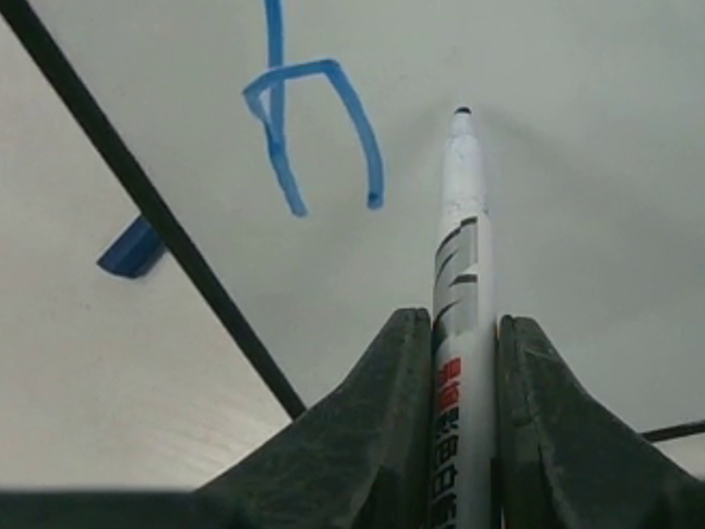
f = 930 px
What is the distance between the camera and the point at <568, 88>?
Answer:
I'd say 184 millimeters.
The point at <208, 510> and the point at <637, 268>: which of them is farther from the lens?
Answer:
That's the point at <637, 268>.
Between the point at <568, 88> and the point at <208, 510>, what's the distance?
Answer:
162 millimeters or so.
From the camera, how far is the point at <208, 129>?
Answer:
Roughly 192 millimeters.
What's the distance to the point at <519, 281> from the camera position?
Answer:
Close to 229 millimeters.
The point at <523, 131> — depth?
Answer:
It's about 192 millimeters away.
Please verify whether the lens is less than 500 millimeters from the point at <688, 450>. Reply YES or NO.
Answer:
YES
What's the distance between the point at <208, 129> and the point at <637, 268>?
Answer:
approx 109 millimeters
